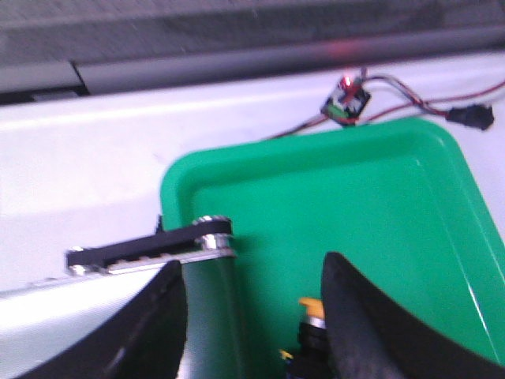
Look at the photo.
**How far the fingers are from the green tray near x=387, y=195?**
I estimate 0.261 m.

